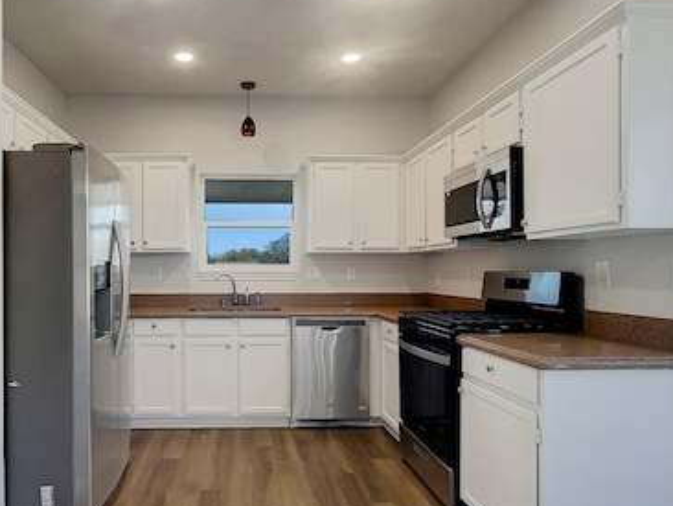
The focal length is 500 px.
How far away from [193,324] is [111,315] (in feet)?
4.40

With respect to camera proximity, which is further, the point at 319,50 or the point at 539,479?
the point at 319,50

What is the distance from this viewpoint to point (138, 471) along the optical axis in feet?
9.69

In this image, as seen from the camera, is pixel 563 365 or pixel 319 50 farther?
pixel 319 50

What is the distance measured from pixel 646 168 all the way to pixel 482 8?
1728mm

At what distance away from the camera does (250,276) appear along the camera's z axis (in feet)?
15.2

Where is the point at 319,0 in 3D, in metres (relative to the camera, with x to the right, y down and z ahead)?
(-0.13, -1.50, 3.06)

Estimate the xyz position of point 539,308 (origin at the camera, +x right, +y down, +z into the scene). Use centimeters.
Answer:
(109, 31, 301)

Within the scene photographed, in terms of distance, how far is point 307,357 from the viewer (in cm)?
399

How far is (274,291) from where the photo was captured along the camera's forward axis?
184 inches

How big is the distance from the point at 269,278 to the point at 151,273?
110cm

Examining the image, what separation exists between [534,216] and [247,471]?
2.20 m

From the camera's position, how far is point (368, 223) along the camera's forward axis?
4512 mm

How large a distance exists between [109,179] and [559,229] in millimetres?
2258

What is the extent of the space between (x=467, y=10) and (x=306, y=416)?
10.1 feet

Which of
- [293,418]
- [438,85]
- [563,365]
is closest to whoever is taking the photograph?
[563,365]

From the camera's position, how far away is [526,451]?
6.87ft

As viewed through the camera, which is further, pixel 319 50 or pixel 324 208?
pixel 324 208

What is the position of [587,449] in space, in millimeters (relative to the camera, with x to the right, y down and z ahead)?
(904, 736, 2030)

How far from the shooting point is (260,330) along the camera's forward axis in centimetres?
394

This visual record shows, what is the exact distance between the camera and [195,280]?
4.50 meters

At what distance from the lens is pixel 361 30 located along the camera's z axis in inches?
137

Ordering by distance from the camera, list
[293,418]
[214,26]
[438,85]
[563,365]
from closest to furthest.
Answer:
1. [563,365]
2. [214,26]
3. [293,418]
4. [438,85]
